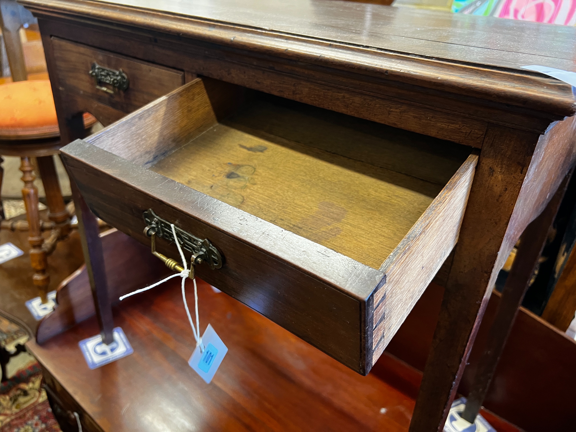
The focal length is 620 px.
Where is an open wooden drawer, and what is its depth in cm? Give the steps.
Location: (286, 205)
Edge pixels: (64, 147), (445, 257)
Span in the image = √((445 - 64)² + (257 - 147)²) = 397 px
True span ≈ 30.8 cm
Distance = focal length · true span / span in the image = 620 · 30.8 / 397 = 48.1 cm
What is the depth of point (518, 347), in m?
0.68
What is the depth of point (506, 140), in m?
0.41
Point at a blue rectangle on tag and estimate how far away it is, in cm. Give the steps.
Location: (208, 355)
Edge pixels: (202, 378), (215, 331)
Span in the image = √((215 - 202)² + (378 - 331)²) = 49 px
True span ≈ 4.3 cm
Distance = focal length · true span / span in the image = 620 · 4.3 / 49 = 54.4 cm
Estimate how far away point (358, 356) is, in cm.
39.7
